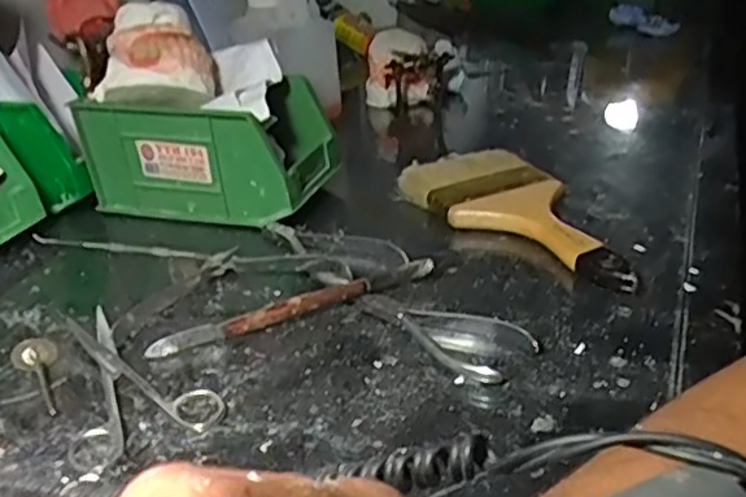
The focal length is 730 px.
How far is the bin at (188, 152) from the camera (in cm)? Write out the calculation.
Edges: (87, 171), (337, 145)
Real size parallel to the image plane ≈ 19.7 cm
Size in the image = √((337 − 87)² + (171 − 145)²) = 251 px
Distance = focal length × real size / size in the image = 730 × 19.7 / 251 = 57.3 cm
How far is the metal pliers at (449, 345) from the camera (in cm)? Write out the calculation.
Edges: (361, 309), (540, 346)
Real size parallel to the image plane ≈ 10.5 cm
Size in the image = √((540 − 361)² + (346 − 309)²) = 183 px
Distance = focal length × real size / size in the image = 730 × 10.5 / 183 = 41.9 cm
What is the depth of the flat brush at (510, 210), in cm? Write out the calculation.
Edges: (397, 182), (639, 278)
Real size parallel to the image plane ≈ 18.9 cm
Size in the image = √((639 − 397)² + (278 − 182)²) = 260 px
Distance = focal length × real size / size in the image = 730 × 18.9 / 260 = 53.1 cm
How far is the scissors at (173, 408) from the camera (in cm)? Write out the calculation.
Edges: (62, 313), (115, 462)
Real size parallel to the image plane ≈ 8.4 cm
Size in the image = √((115 − 62)² + (462 − 313)²) = 158 px
Distance = focal length × real size / size in the image = 730 × 8.4 / 158 = 38.8 cm
